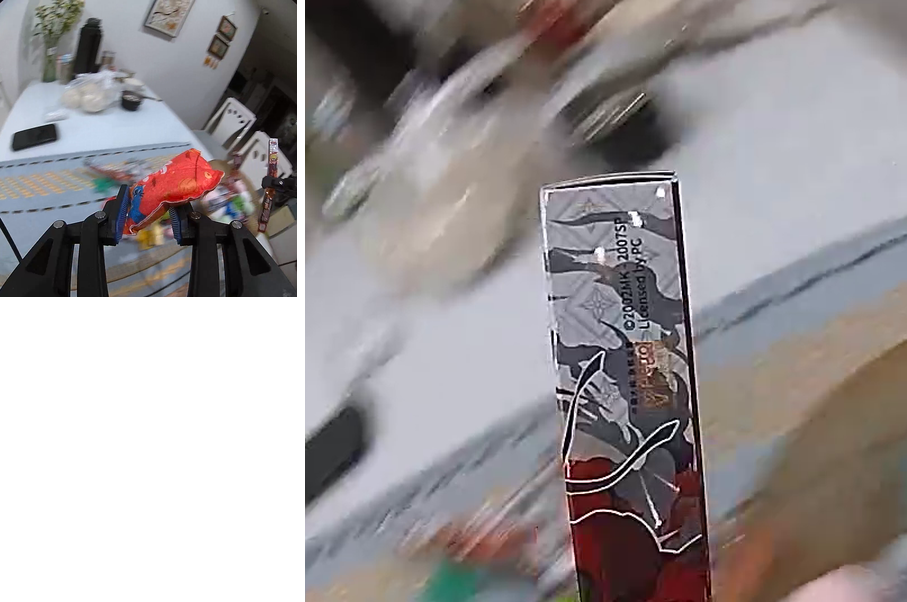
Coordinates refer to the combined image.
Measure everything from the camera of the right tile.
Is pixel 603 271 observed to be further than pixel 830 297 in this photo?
No

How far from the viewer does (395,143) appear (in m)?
0.58

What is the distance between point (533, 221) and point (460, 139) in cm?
11.4

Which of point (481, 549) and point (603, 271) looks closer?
point (603, 271)

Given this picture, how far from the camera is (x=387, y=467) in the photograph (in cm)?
52.1

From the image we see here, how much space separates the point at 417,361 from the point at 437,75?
37.4 centimetres

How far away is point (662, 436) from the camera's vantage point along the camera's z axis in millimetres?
90

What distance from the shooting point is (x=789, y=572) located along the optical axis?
24.4cm

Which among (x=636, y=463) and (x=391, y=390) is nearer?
(x=636, y=463)

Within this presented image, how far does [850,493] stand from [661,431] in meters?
0.20

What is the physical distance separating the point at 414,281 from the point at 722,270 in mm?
328

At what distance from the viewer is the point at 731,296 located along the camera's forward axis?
43.6cm

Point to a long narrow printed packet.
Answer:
[636, 463]

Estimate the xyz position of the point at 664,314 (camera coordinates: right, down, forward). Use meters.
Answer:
(0.008, 0.002, 0.092)

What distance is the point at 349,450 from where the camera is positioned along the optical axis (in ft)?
1.81

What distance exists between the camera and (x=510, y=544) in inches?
14.38

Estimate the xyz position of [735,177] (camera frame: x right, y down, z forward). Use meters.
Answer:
(0.096, -0.098, 0.525)

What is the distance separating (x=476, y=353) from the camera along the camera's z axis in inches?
21.65
